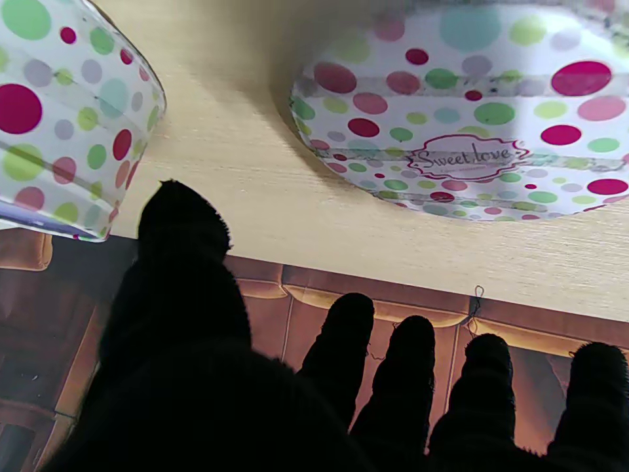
Which is nearest the camera out of the surface at 252,207 and the surface at 464,61?
[A] the surface at 464,61 [B] the surface at 252,207
Answer: [A] the surface at 464,61
Where along the depth axis is the surface at 378,147, counting from the camera?
[A] 23.0 inches [B] 11.0 inches [C] 5.2 inches
Answer: [C] 5.2 inches
How far does the polka-dot lid at 497,109 lie from the point of view of this shot?
[A] 2.6 inches [B] 3.8 inches
Answer: [B] 3.8 inches
Looking at this photo, is the surface at 462,295 farther from the camera than the surface at 484,169?
[A] Yes [B] No
Answer: [A] Yes
Need to know if the surface at 57,198 is further from the camera than the surface at 519,72.
[A] No [B] Yes
Answer: [B] Yes
how far is the surface at 484,169 from the polka-dot lid at 497,109 in real life
[A] 0.3 inches [B] 0.8 inches [C] 0.5 inches [D] 1.5 inches
Answer: [D] 1.5 inches
